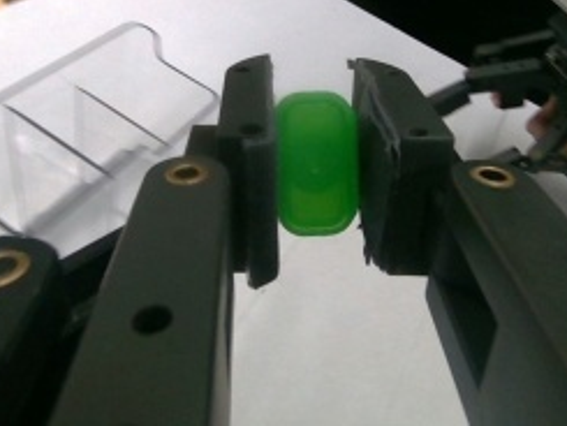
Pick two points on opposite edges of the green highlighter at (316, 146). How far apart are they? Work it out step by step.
True size ≈ 2.8 cm
Edges: (315, 93), (319, 234)
Apparent size = √((319 − 315)² + (234 − 93)²) = 141 px
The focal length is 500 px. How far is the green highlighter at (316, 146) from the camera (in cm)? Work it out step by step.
Distance = focal length × true size ÷ apparent size = 500 × 2.8 ÷ 141 = 9.9 cm
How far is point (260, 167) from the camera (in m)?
0.082
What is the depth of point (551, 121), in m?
0.358
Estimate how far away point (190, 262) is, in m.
0.059
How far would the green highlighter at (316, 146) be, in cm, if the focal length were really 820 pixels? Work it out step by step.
Distance = focal length × true size ÷ apparent size = 820 × 2.8 ÷ 141 = 16.3 cm
